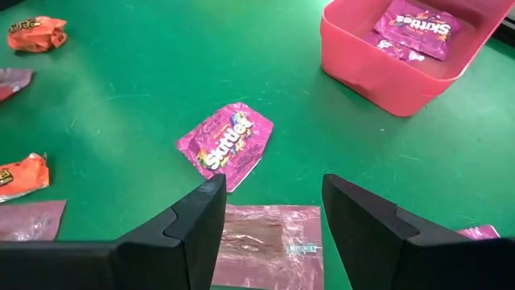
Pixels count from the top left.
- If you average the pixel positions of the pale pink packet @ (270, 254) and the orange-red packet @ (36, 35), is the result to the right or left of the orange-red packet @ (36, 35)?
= right
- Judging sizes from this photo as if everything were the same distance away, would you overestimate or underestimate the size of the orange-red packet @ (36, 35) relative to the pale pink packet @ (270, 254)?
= underestimate
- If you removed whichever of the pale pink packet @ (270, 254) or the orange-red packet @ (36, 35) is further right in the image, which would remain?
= the orange-red packet
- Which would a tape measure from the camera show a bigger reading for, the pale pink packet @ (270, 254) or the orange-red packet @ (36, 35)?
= the orange-red packet
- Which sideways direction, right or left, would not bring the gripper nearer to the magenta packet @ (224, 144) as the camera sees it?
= right
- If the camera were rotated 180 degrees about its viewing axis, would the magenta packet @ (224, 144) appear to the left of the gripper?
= no
